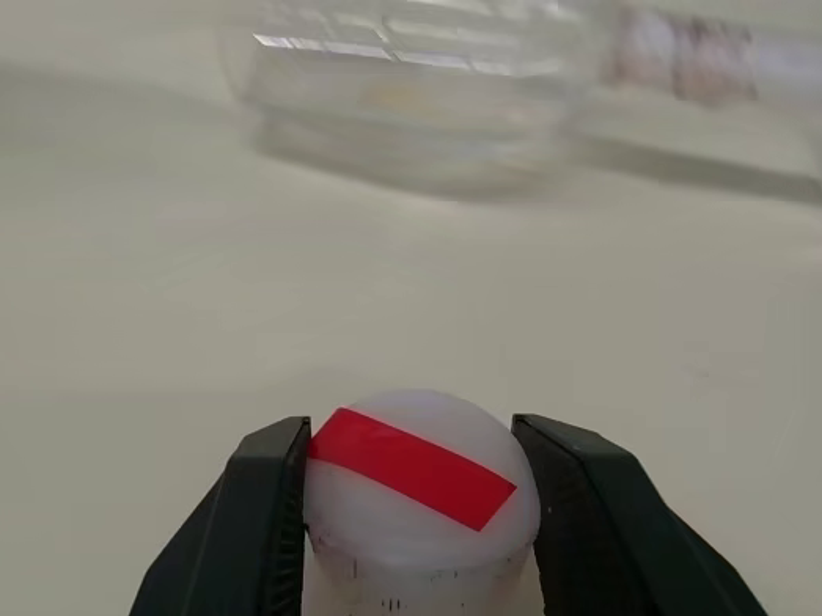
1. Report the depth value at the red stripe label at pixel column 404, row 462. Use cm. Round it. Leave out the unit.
8
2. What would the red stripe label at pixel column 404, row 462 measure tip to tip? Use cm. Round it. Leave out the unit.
3
